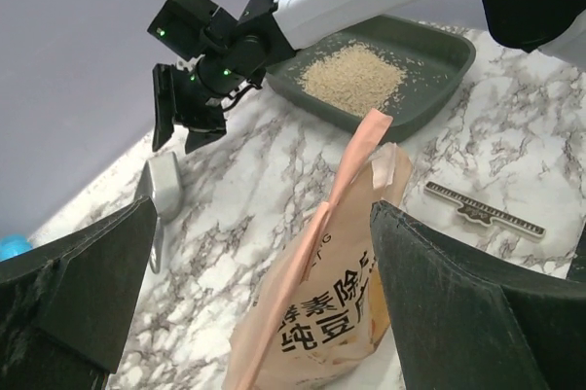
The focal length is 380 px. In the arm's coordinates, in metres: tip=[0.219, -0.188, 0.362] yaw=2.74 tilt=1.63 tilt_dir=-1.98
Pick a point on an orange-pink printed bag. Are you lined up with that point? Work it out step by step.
Orange-pink printed bag: pixel (338, 312)
Where the gripper would land, going straight down: (294, 281)
Error right in the image ≈ 0.012 m
Error up in the image ≈ 0.021 m, after correcting for the viewing angle (in raw pixels, the point is below the landing spot)
Image right, in the arm's axes = (cos(yaw), sin(yaw)) = (cos(2.74), sin(2.74)) = (-0.920, 0.391)
Image up, in the arm's axes = (-sin(yaw), cos(yaw)) = (-0.391, -0.920)
Move = error right * image right + error up * image up = 0.012 * (-0.920, 0.391) + 0.021 * (-0.391, -0.920) = (-0.019, -0.015) m
New position = tip + move = (0.219, -0.188) + (-0.019, -0.015) = (0.200, -0.203) m
Distance to move = sqrt((-0.019)^2 + (-0.015)^2) = 0.024 m
Lined up (within 0.02 m)? 0.024 >= 0.02, so no
